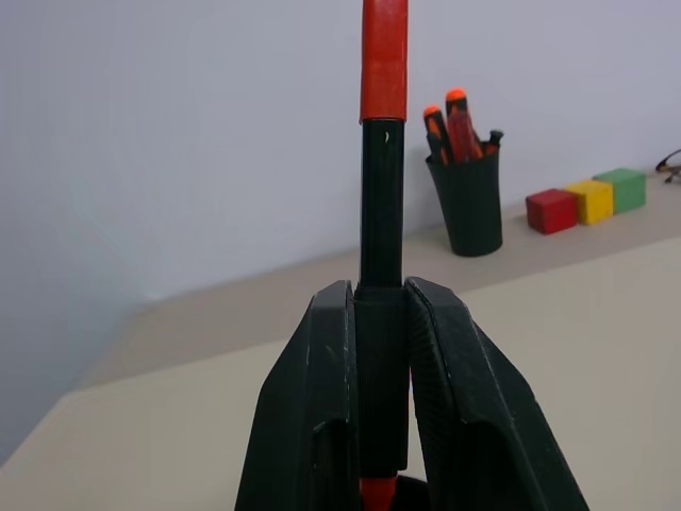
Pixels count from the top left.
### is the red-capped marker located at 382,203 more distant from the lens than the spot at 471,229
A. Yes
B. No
B.

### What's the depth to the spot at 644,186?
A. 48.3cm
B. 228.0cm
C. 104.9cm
A.

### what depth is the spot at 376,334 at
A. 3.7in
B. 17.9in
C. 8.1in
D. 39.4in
A.

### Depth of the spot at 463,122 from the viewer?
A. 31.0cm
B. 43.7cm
B.

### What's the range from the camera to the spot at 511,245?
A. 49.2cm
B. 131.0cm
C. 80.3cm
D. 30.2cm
A.

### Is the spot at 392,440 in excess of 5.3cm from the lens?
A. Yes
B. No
A.

